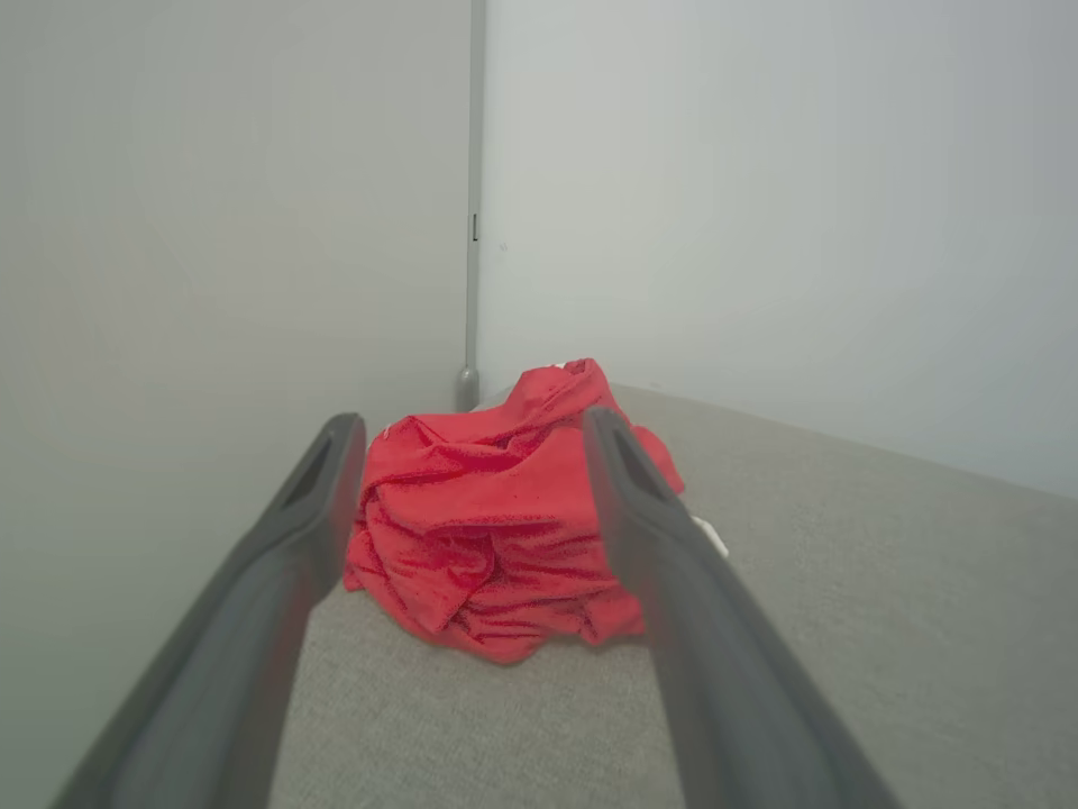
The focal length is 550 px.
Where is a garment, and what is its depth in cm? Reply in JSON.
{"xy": [476, 548], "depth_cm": 28.5}
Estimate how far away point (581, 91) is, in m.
0.640
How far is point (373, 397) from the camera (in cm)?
65.7
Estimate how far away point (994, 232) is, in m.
0.503
